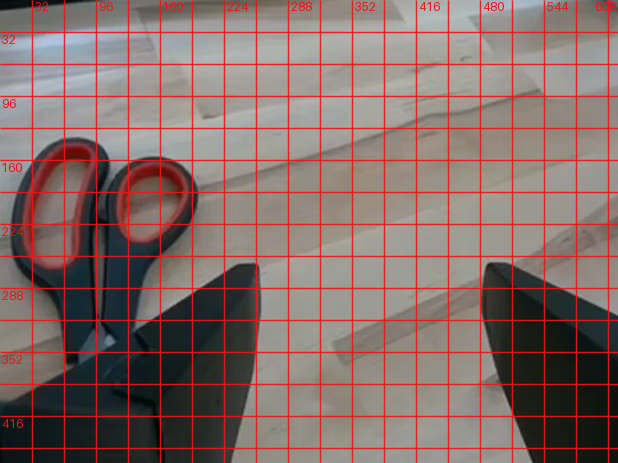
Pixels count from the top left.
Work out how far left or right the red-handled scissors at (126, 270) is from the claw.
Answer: 93 mm to the left.
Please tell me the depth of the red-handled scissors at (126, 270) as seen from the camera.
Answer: Roughly 231 mm.
